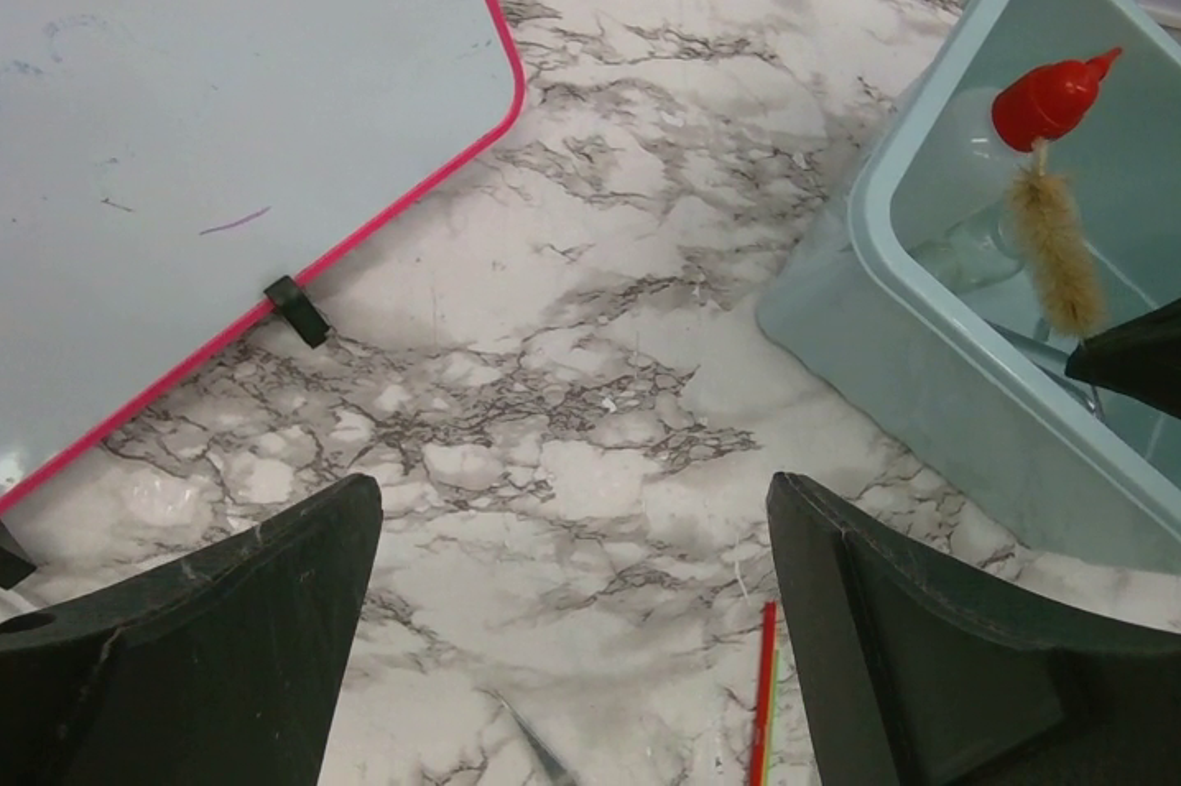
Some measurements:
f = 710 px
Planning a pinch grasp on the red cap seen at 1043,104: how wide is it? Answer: 3.0 centimeters.
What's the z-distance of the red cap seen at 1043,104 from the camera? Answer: 32.2 centimeters.
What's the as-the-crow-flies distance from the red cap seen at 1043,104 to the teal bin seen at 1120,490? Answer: 17.6 centimeters.
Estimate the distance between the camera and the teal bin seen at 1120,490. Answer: 30.1 centimeters.
